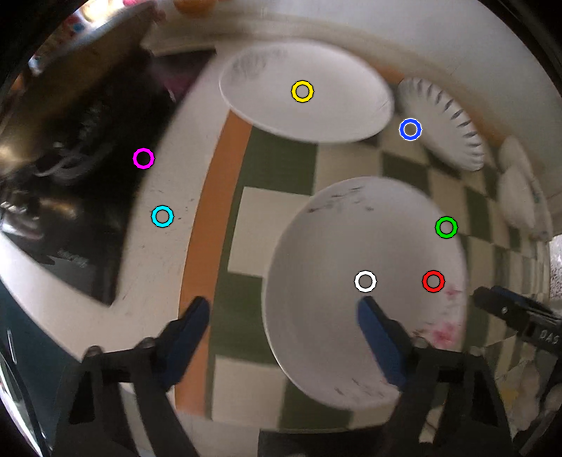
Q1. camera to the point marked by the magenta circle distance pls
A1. 20.4 centimeters

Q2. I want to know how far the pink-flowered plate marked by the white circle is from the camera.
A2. 19.2 centimeters

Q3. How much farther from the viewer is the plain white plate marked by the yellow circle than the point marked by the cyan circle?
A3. 4.8 centimeters

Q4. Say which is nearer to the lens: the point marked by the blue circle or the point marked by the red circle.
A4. The point marked by the red circle

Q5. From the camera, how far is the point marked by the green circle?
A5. 18.2 centimeters

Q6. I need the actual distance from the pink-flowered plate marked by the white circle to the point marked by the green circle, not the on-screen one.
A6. 11.0 centimeters

